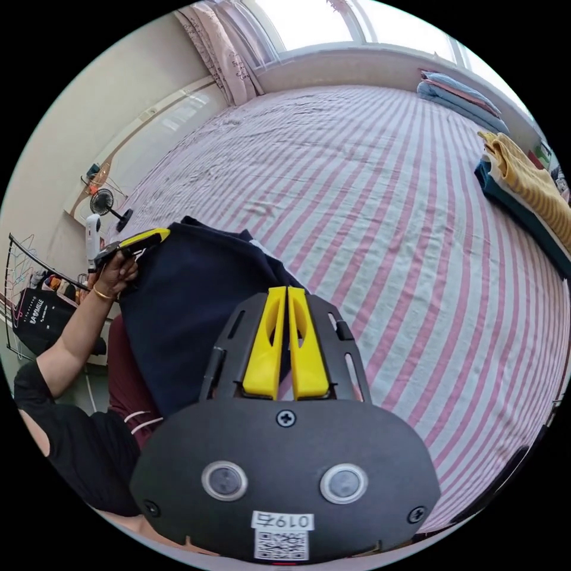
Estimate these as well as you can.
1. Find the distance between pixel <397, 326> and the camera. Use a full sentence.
Pixel <397, 326> appears at a camera distance of 175 mm.
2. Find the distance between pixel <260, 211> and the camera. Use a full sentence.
Pixel <260, 211> appears at a camera distance of 322 mm.
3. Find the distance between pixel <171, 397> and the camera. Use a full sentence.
Pixel <171, 397> appears at a camera distance of 219 mm.
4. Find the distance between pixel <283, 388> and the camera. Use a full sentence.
Pixel <283, 388> appears at a camera distance of 193 mm.
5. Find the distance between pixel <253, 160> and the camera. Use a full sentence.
Pixel <253, 160> appears at a camera distance of 435 mm.
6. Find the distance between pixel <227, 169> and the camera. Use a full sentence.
Pixel <227, 169> appears at a camera distance of 476 mm.
